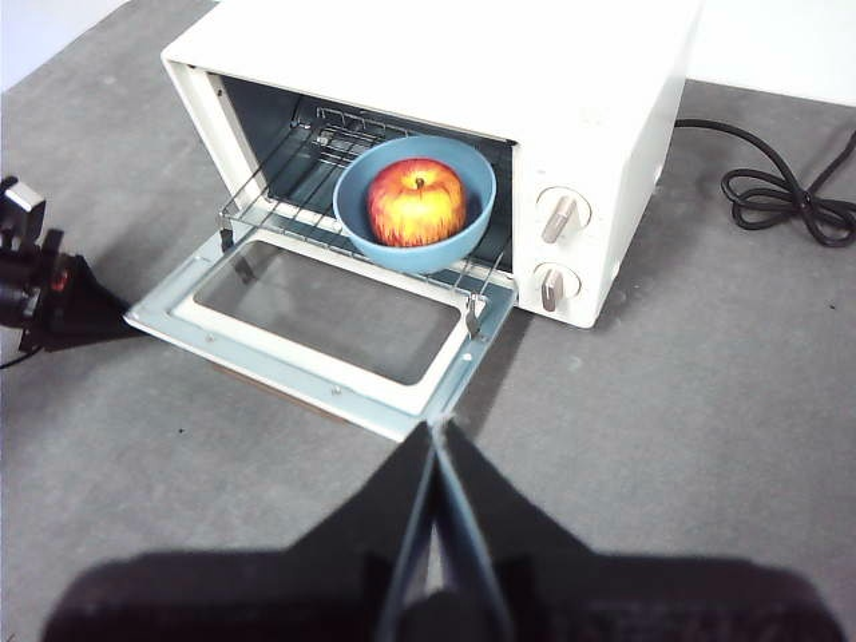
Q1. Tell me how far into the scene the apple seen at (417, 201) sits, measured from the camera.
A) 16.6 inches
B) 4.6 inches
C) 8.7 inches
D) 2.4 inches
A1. A)

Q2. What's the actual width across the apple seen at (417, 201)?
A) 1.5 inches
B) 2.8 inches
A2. B)

